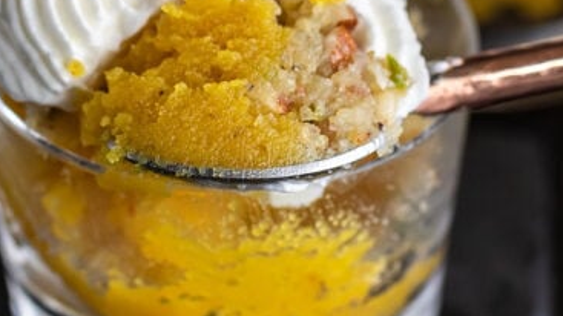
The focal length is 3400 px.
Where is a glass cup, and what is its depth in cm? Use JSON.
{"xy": [226, 270], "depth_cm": 40.1}
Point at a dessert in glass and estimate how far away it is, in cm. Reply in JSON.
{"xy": [217, 141], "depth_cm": 39.4}
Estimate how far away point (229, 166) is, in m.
0.394
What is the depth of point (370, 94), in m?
0.401
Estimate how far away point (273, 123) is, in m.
0.395
